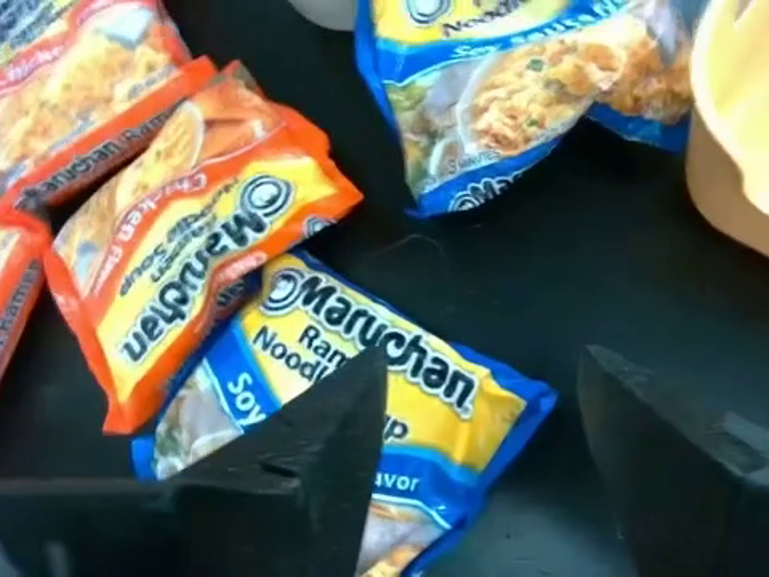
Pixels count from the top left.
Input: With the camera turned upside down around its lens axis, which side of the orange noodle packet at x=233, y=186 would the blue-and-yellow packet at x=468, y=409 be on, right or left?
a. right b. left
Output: b.
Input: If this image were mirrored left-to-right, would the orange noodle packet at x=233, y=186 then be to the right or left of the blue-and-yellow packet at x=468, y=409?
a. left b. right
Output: b.
